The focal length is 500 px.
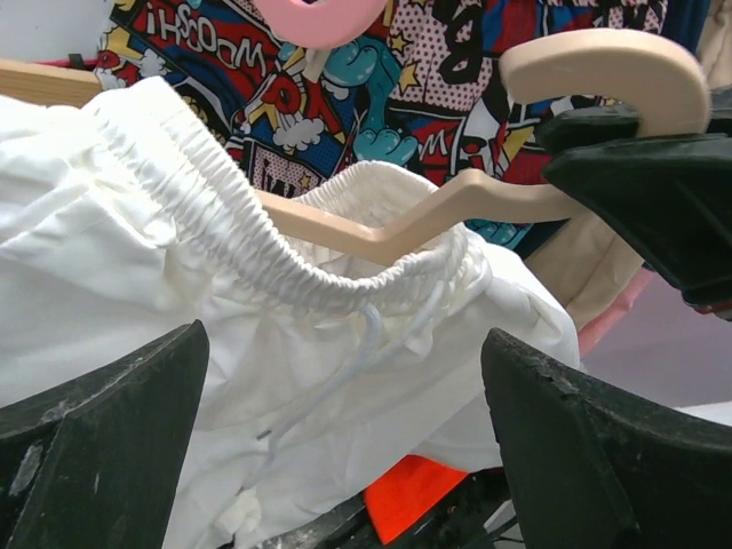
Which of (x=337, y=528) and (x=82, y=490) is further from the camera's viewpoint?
(x=337, y=528)

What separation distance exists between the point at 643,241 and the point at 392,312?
0.091 metres

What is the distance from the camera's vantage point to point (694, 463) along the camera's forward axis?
59mm

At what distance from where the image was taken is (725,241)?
163mm

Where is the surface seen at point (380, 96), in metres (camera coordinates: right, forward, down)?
(0.012, 0.433, -0.155)

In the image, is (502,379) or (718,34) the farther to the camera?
(718,34)

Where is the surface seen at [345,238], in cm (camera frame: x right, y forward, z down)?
(-0.8, 19.3, -1.4)

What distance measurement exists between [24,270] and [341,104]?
0.368m

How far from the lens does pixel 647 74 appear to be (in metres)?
0.123

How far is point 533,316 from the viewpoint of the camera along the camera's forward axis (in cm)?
25.1

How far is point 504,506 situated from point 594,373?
0.310 metres

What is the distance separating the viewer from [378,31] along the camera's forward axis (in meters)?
0.413

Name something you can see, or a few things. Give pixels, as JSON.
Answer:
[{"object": "cream hanger", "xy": [410, 229]}]

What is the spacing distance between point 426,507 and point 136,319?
45.0 cm

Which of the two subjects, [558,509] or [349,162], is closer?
[558,509]

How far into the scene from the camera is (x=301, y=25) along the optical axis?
195mm

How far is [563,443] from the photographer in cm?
9.3

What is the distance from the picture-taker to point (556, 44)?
4.68 inches
